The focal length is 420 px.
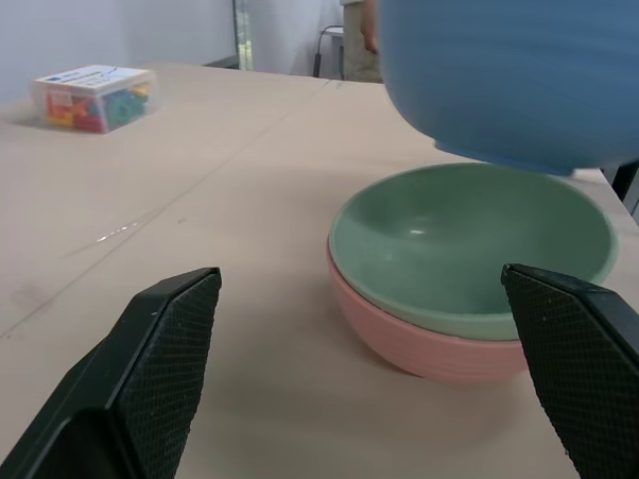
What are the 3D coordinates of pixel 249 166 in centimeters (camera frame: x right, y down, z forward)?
(-7.2, -7.6, 43.6)

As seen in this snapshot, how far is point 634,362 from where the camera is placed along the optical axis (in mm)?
60

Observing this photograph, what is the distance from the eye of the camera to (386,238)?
0.259 m

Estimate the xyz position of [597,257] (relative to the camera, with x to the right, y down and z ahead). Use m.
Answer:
(0.126, 0.008, 0.187)

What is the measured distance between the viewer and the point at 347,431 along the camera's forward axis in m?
0.185

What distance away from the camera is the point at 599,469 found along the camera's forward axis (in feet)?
0.216

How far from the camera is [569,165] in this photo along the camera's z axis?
171 millimetres

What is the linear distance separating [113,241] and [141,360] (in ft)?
0.937

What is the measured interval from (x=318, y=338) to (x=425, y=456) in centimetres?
8.1

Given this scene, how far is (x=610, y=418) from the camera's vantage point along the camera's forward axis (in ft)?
0.208

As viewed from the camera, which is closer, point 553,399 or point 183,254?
point 553,399

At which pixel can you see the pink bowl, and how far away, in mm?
(430, 343), 162 mm

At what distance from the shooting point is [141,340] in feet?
0.216

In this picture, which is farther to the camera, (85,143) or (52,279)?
(85,143)

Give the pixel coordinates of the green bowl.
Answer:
(473, 249)

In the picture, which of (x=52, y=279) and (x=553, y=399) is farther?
(x=52, y=279)

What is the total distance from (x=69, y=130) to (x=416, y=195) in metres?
0.473

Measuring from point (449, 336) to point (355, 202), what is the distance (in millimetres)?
106

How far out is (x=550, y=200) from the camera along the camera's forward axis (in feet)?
0.753
